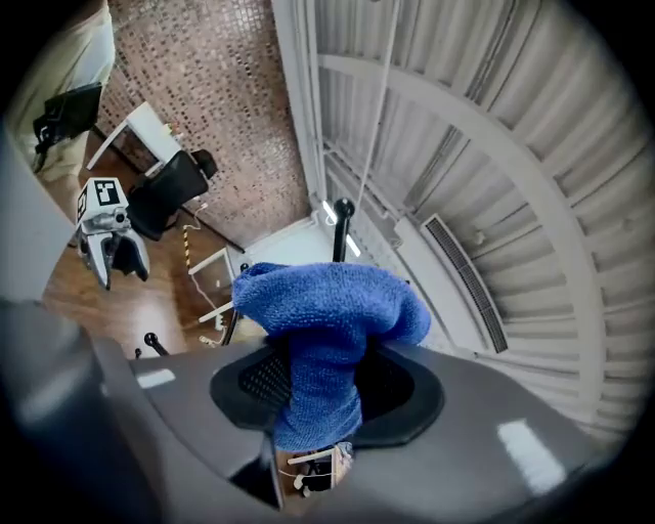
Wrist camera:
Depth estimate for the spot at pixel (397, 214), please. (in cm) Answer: Around 151.3cm.
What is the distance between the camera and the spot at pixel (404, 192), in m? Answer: Roughly 1.623m from the viewpoint.
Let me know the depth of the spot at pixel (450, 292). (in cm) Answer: About 121.4cm from the camera.
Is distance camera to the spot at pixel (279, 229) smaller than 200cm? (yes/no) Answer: No.
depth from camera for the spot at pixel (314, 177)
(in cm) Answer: Roughly 313.3cm from the viewpoint.
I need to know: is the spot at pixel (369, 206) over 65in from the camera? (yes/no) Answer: Yes.
